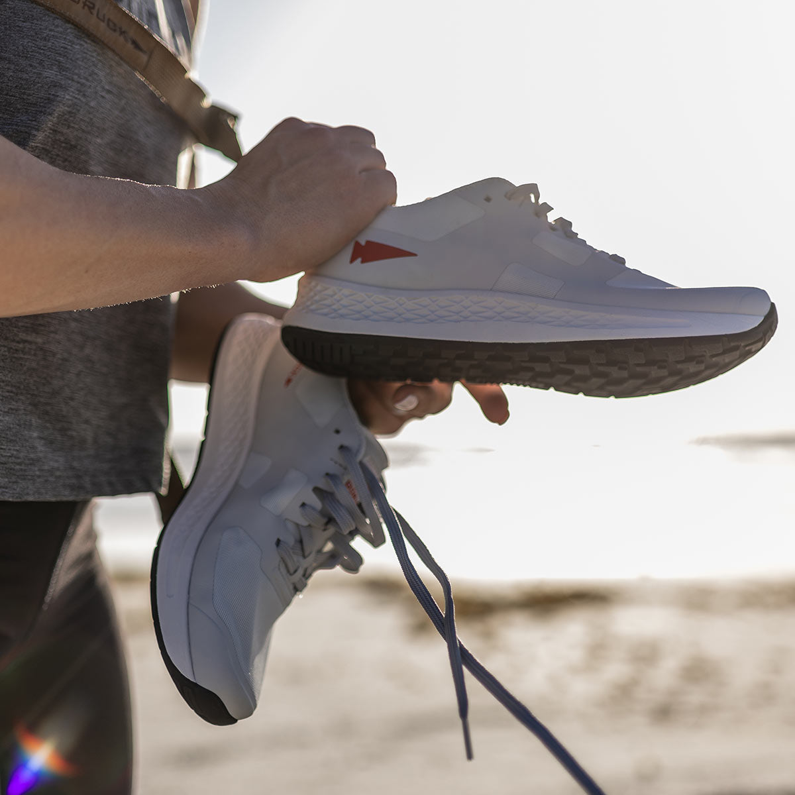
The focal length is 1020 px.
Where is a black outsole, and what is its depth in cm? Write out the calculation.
Pixel: (532, 359)
Edge pixels: (293, 355), (750, 355)
Size in pixels = 750 - 293 = 457 px
Real size ~ 27.3 cm
Distance from the camera = focal length * real size / size in pixels = 1020 * 27.3 / 457 = 60.9 cm
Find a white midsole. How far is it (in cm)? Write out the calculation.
Pixel: (490, 317)
Edge pixels: (291, 309), (756, 324)
Size in pixels = sqrt((756 - 291)**2 + (324 - 309)**2) = 465 px
Real size ~ 27.8 cm
Distance from the camera = focal length * real size / size in pixels = 1020 * 27.8 / 465 = 61.0 cm
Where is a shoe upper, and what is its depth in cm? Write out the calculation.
Pixel: (509, 254)
Edge pixels: (362, 232), (766, 295)
Size in pixels = sqrt((766 - 362)**2 + (295 - 232)**2) = 409 px
Real size ~ 25.0 cm
Distance from the camera = focal length * real size / size in pixels = 1020 * 25.0 / 409 = 62.3 cm
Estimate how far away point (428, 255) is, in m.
0.624
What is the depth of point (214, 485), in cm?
65.0
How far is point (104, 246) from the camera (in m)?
0.470
